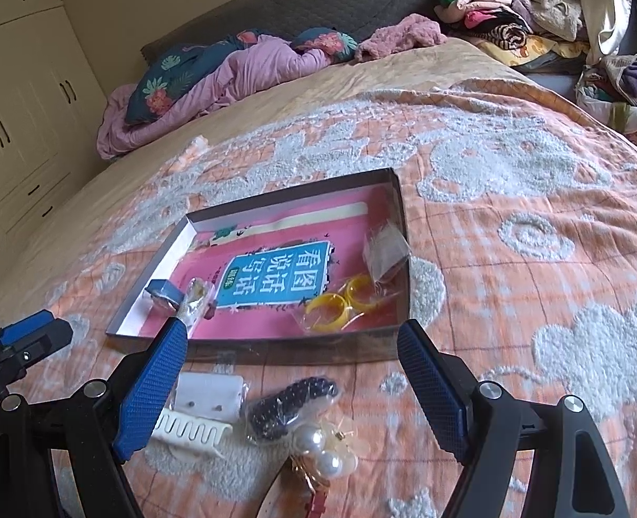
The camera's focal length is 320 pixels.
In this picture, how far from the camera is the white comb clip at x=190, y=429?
Around 20.1 cm.
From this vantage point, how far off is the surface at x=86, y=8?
Around 160.9 cm.
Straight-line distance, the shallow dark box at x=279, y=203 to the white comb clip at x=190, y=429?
Around 29.6 cm.
